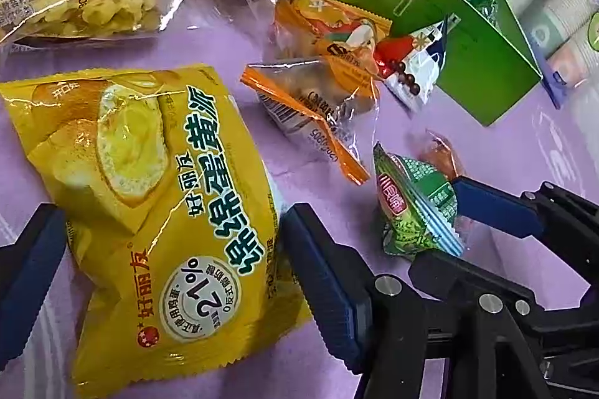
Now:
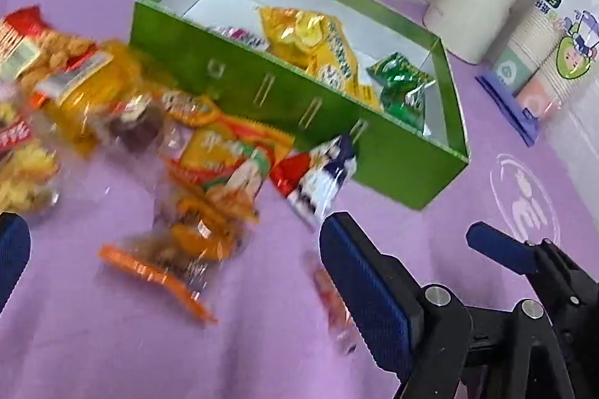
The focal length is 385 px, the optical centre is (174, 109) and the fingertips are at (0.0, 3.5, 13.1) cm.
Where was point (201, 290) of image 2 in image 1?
[349, 137]
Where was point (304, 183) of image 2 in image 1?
[407, 63]
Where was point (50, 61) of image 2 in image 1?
out of view
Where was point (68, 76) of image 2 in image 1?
out of view
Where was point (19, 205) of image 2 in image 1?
[133, 10]
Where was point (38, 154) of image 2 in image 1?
out of view
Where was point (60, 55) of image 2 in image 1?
out of view
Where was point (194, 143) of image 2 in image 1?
[300, 4]
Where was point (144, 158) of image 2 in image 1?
[258, 3]
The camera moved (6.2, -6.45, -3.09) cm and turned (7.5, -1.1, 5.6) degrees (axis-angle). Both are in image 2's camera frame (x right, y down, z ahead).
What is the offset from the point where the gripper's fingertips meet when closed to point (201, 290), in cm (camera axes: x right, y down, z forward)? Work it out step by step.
Same point in image 1: (349, 137)
Lens distortion: large, but it mostly cancels out here
Corrected for the turn = (349, 137) rotated by (-7.5, 1.1, -5.6) degrees = (365, 171)
Shift in x = 365 − 201 = 164 px
Pixels from centre = 365 − 174 = 191 px
Depth = (focal length × move right − pixels from centre × move ahead) / shift = (385 × 6.2 − 191 × (-3.09)) / 164 = (2387 − (-590.19)) / 164 = 2977.19 / 164 = 18.2 cm
Right of the camera ≈ 1.4 cm
Down from the camera ≈ 9.3 cm
Offset = (right, down, depth) − fingertips = (1.4, 9.3, 18.2) − (0.0, 3.5, 13.1) = (1.4, 5.8, 5.1) cm
Between the fingers? no
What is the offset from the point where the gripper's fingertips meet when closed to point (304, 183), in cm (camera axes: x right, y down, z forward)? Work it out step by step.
Same point in image 1: (407, 63)
Lens distortion: too large to triangulate
Depth by eye ≈ 23.8 cm
Right of the camera ≈ 8.4 cm
Down from the camera ≈ 4.8 cm
Offset = (right, down, depth) − fingertips = (8.4, 4.8, 23.8) − (0.0, 3.5, 13.1) = (8.4, 1.3, 10.7) cm
Between the fingers? no
